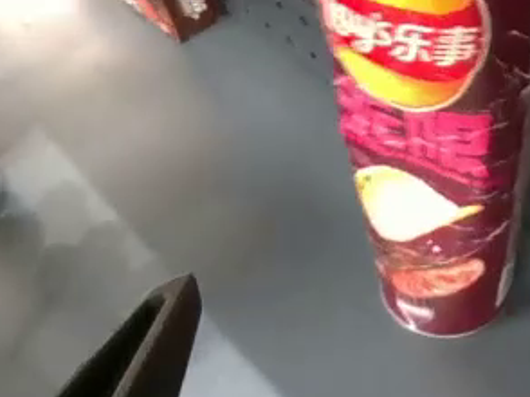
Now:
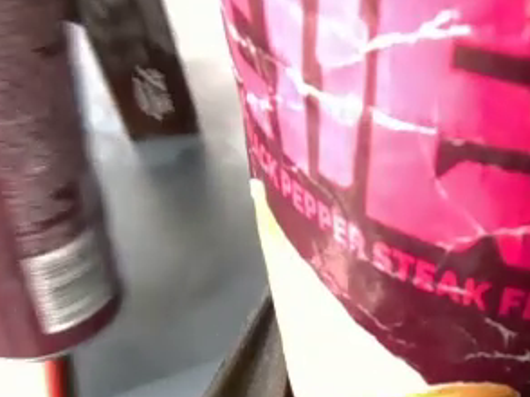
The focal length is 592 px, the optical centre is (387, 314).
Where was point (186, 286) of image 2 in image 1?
[23, 322]
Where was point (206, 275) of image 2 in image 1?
[37, 307]
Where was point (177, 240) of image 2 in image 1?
[3, 284]
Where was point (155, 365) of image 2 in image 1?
[19, 396]
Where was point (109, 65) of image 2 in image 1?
out of view
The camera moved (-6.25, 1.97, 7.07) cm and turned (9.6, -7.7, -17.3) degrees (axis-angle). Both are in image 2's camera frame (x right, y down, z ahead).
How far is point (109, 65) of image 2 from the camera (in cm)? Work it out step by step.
Match in image 1: out of view, so can't triangulate
Estimated depth ≈ 31.1 cm
